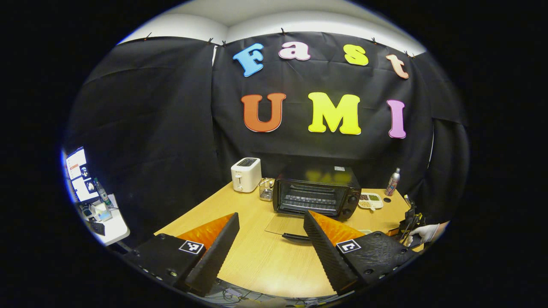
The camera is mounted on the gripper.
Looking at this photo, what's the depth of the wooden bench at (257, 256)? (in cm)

Around 31.2 cm.

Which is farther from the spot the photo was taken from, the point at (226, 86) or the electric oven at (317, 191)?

Looks like the point at (226, 86).

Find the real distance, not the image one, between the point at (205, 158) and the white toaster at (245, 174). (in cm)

About 41.3 cm apart.

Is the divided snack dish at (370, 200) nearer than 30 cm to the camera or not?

no

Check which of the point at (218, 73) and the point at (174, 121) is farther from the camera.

The more distant is the point at (218, 73).

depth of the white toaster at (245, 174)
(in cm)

The depth is 66.8 cm.

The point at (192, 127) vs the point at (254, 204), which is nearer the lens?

That's the point at (254, 204).

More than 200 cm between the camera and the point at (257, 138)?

no

